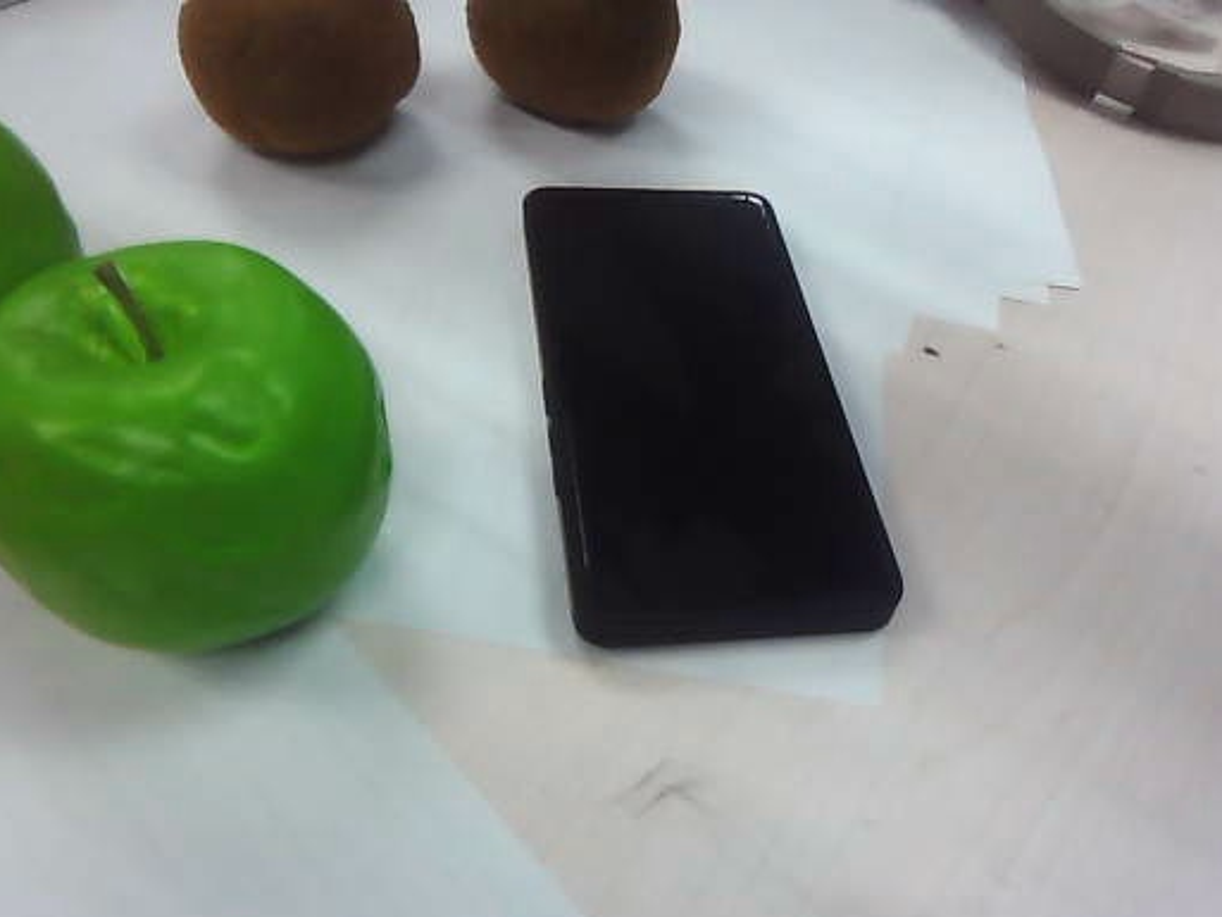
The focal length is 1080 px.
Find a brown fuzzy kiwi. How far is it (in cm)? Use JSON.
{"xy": [301, 77], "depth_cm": 31.3}
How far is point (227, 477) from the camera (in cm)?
19.0
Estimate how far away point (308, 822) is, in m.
0.21
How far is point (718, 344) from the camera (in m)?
0.30
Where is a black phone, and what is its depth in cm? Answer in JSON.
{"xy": [718, 510], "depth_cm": 26.6}
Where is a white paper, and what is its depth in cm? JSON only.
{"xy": [237, 832], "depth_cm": 21.2}
